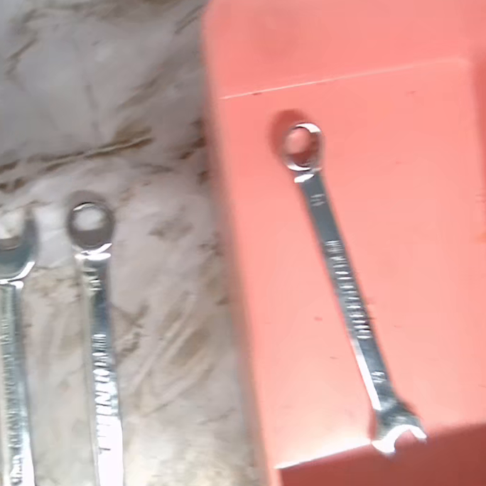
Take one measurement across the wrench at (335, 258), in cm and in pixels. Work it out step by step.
True span ≈ 15.5 cm
Edge pixels: (290, 128), (398, 438)
Span in pixels = sqrt((398 - 290)^2 + (438 - 128)^2) = 328 px
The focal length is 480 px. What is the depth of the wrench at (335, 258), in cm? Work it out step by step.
Depth = focal length * true span / span in pixels = 480 * 15.5 / 328 = 22.7 cm
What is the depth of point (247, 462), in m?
0.242
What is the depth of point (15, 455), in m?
0.228
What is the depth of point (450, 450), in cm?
25.1
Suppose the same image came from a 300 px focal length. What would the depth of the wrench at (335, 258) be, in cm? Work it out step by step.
Depth = focal length * true span / span in pixels = 300 * 15.5 / 328 = 14.2 cm
